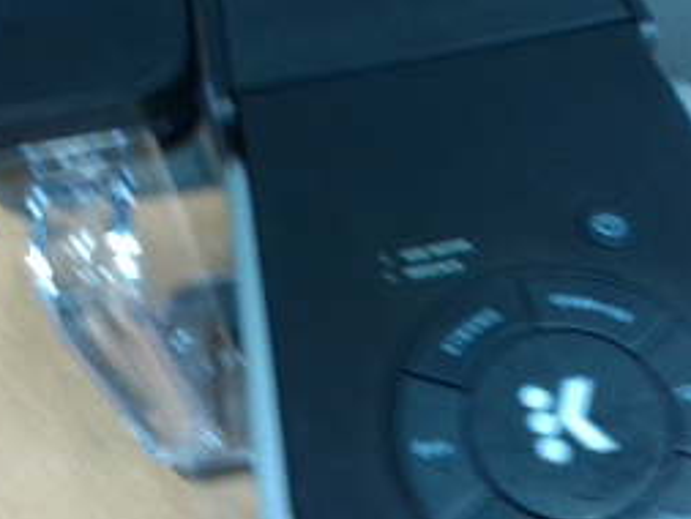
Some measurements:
Is the spot at column 531, row 58 nearer to the camera than the spot at column 577, row 446, or the other way round?
the spot at column 577, row 446
Where along the depth axis is the spot at column 244, row 274, counting from the camera?
18.5 centimeters
Please report the distance between the lens and the spot at column 326, row 408.
16.6 centimeters
What's the depth to the spot at column 296, row 320?
17.7 centimeters
Camera distance of the spot at column 613, row 372?
16.4 centimeters
The spot at column 517, row 430 — depth?
15.9 centimeters
